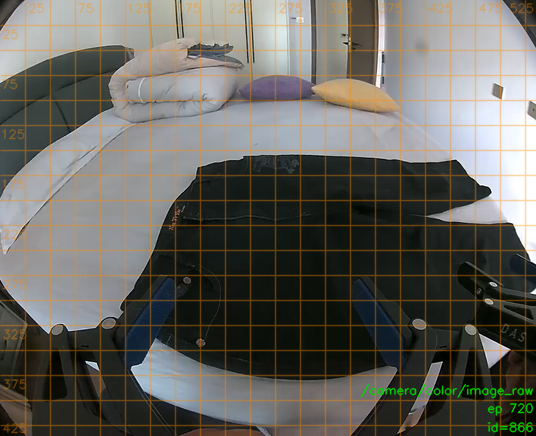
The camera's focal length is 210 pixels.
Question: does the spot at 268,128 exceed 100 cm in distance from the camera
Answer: No.

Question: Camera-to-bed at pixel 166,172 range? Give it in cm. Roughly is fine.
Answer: 53

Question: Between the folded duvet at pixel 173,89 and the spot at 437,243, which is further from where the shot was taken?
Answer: folded duvet at pixel 173,89

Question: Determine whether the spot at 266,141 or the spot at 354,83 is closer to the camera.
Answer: spot at 266,141

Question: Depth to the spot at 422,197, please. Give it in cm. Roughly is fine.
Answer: 39

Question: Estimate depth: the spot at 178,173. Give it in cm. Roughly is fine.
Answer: 52

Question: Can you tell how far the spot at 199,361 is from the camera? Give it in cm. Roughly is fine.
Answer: 20

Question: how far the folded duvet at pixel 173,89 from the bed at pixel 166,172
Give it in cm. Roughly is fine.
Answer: 60

